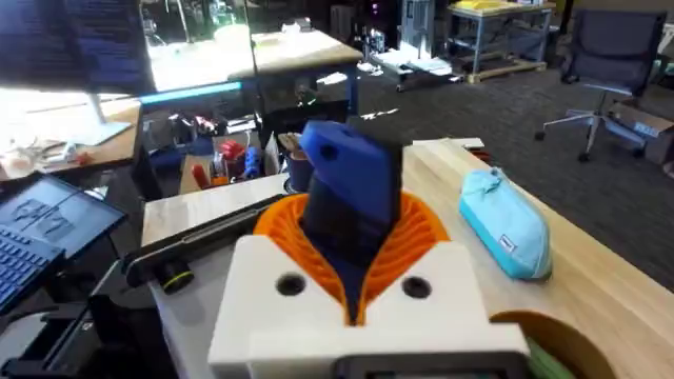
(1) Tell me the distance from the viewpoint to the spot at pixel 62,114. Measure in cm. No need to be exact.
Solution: ~145 centimeters
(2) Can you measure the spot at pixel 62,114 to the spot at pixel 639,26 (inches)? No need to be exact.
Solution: ~119 inches
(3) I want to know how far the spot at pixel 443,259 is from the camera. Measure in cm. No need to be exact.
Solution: ~13 centimeters
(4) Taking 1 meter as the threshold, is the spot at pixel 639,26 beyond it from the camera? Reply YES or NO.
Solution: YES
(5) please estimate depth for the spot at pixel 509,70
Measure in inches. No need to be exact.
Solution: ~172 inches
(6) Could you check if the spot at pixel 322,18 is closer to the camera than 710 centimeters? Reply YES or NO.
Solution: YES
